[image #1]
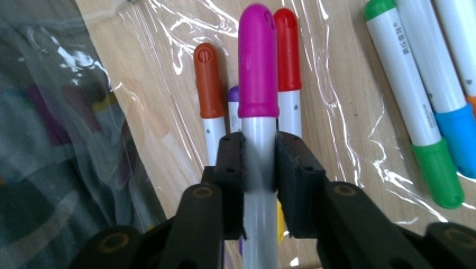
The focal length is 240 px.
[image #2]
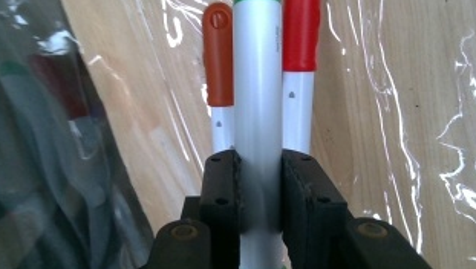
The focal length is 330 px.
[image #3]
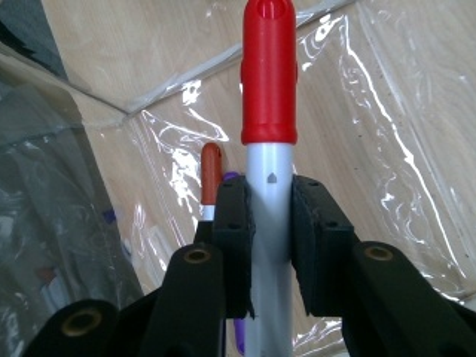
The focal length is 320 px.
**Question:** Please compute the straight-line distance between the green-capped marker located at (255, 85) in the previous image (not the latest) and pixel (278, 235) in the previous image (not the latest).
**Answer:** roughly 46mm

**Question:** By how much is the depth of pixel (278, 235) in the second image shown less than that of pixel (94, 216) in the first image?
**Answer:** 113mm

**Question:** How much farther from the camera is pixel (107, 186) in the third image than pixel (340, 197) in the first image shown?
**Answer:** 198mm

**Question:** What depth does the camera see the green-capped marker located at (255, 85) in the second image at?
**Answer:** roughly 99mm

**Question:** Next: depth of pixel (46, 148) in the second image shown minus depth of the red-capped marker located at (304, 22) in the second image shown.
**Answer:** roughly 69mm

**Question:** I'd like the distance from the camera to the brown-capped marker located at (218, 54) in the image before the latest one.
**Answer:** roughly 157mm

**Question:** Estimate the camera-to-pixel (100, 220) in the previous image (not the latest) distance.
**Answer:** roughly 223mm

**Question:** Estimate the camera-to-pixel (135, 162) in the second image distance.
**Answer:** roughly 195mm

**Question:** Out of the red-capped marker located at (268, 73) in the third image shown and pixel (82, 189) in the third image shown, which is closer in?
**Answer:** the red-capped marker located at (268, 73) in the third image shown

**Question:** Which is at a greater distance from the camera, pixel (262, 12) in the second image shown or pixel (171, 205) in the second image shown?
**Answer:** pixel (171, 205) in the second image shown

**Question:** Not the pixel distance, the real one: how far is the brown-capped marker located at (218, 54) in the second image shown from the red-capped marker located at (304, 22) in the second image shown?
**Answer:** roughly 41mm

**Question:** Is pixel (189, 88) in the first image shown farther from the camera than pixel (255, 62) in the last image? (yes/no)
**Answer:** yes

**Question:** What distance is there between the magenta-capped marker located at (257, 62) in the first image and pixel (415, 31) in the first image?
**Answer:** roughly 98mm

